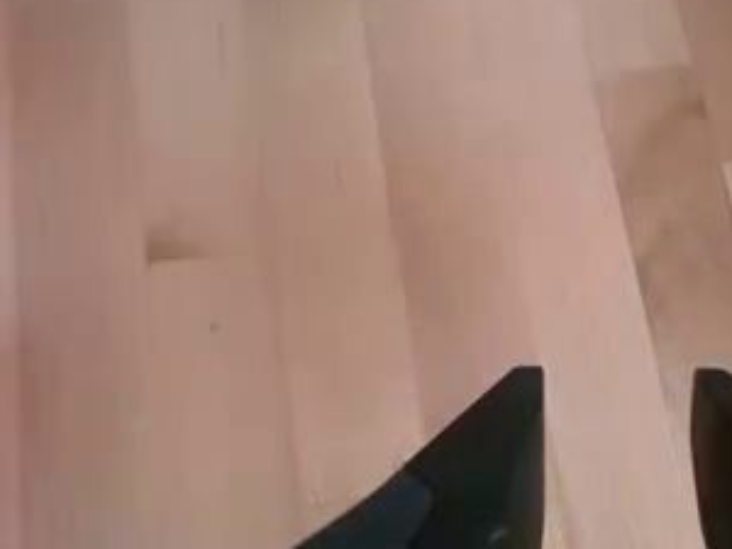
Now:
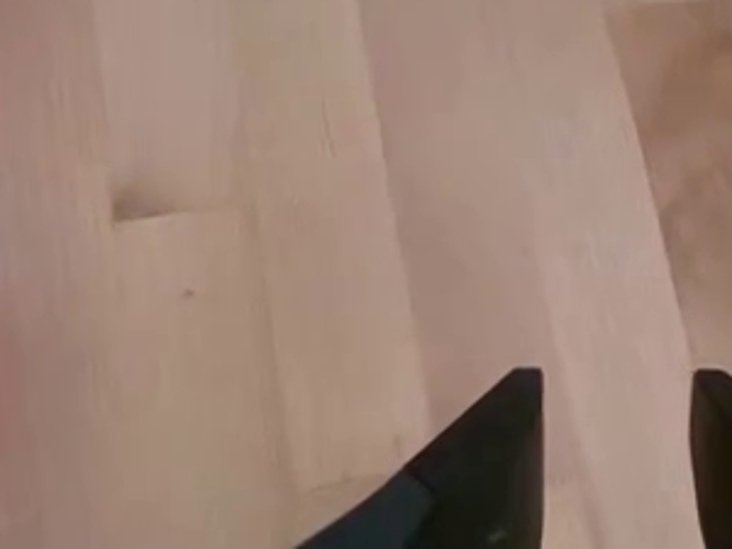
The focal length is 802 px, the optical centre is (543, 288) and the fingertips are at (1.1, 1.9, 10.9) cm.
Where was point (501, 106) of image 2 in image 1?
[495, 160]
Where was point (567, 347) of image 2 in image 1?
[550, 377]
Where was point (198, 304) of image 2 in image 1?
[221, 336]
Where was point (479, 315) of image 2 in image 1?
[471, 347]
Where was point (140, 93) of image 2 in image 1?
[172, 149]
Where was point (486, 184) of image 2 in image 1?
[481, 230]
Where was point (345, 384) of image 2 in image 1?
[349, 408]
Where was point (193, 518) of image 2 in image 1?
[210, 527]
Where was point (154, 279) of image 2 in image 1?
[183, 314]
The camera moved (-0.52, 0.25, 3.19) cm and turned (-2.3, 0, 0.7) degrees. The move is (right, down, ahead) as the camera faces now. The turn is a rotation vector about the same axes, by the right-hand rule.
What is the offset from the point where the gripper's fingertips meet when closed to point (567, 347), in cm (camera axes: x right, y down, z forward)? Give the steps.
In image 1: (550, 377)
Lens distortion: small
With the camera's turn undone = (550, 377) rotated by (2.3, 0, -0.7) degrees = (551, 344)
Shift in x = 551 - 567 = -16 px
Pixels from centre = 551 - 543 = 8 px
Depth = (focal length × move right - pixels from centre × move ahead) / shift = (802 × (-0.52) - 8 × 3.19) / (-16) = (-417.04 - 25.52) / (-16) = -442.56 / (-16) = 27.7 cm
Right of the camera = (x - centre x) × depth / focal length = (567 - 543) × 27.7 / 802 = 0.8 cm
Down from the camera = (y - centre y) × depth / focal length = (347 - 288) × 27.7 / 802 = 2.0 cm
From the fingertips = (right, down, depth) - fingertips = (0.8, 2.0, 27.7) - (1.1, 1.9, 10.9) = (-0.3, 0.1, 16.8) cm
If I closed now, would that point be between the fingertips? no
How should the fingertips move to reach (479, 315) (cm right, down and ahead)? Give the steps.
In image 1: (471, 347)
Lens distortion: small
With the camera's turn undone = (471, 347) rotated by (2.3, 0, -0.7) degrees = (472, 316)
Shift in x = 472 - 479 = -7 px, too small to triangulate
Depth ≈ 27.4 cm
Right of the camera = (x - centre x) × depth / focal length = (479 - 543) × 27.4 / 802 = -2.2 cm
Down from the camera = (y - centre y) × depth / focal length = (315 - 288) × 27.4 / 802 = 0.9 cm
From the fingertips = (right, down, depth) - fingertips = (-2.2, 0.9, 27.4) - (1.1, 1.9, 10.9) = (-3.3, -1.0, 16.5) cm
If I closed now, would that point be between the fingertips? no
